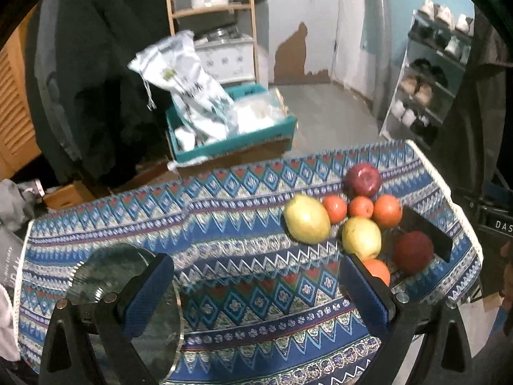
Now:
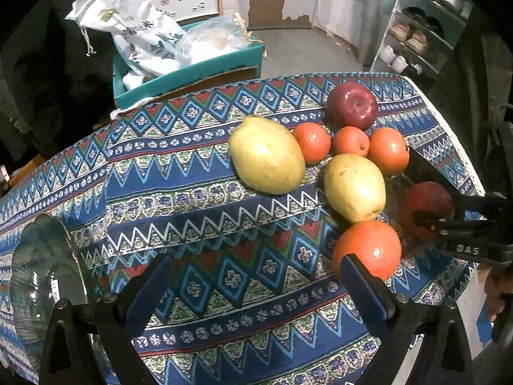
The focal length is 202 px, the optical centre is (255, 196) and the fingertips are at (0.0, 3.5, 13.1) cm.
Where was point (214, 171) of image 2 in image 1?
[270, 227]
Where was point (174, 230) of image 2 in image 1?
[245, 265]
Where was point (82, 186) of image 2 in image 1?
[157, 225]
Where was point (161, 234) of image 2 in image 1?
[237, 267]
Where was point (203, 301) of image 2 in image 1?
[265, 311]
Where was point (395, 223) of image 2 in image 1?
[390, 261]
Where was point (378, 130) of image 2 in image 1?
[381, 195]
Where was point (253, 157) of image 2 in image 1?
[301, 222]
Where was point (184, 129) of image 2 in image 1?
[247, 194]
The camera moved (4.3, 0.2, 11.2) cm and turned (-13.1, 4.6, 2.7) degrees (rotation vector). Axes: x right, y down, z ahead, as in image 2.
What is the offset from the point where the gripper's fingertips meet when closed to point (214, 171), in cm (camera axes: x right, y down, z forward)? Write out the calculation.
In image 1: (270, 227)
Lens distortion: small
Corrected for the turn = (270, 227) rotated by (13.1, -4.6, -2.7) degrees = (254, 180)
Parallax in x = 254 − 214 = 40 px
Pixels from centre = 254 − 255 = -1 px
Depth = (focal length × move right − pixels from centre × move ahead) / parallax = (202 × 4.3 − (-1) × 11.2) / 40 = (868.6 − (-11.2)) / 40 = 879.8 / 40 = 22.0 cm
Right of the camera ≈ -4.6 cm
Down from the camera ≈ -2.8 cm
From the fingertips = (right, down, depth) − fingertips = (-4.6, -2.8, 22.0) − (0.0, 3.5, 13.1) = (-4.6, -6.3, 8.9) cm
Between the fingers? no
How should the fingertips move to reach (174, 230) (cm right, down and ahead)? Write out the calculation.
In image 1: (245, 265)
Lens distortion: too large to triangulate
Depth by eye ≈ 17.8 cm
Right of the camera ≈ -7.7 cm
Down from the camera ≈ 3.2 cm
From the fingertips = (right, down, depth) − fingertips = (-7.7, 3.2, 17.8) − (0.0, 3.5, 13.1) = (-7.7, -0.3, 4.7) cm
Between the fingers? no
